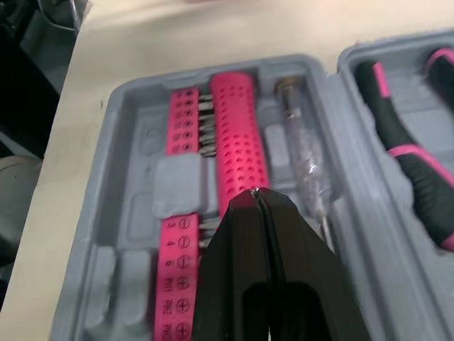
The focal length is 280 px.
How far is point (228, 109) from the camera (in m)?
0.144
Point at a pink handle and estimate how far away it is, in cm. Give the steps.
Pixel: (237, 142)
Edge pixels: (216, 145), (262, 142)
Size in the image = √((262 - 216)² + (145 - 142)²) = 46 px
Physical size ≈ 2.2 cm
Distance from the camera = focal length × physical size / size in the image = 280 × 2.2 / 46 = 13.4 cm
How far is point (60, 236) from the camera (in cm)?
14.5
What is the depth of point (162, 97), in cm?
16.7
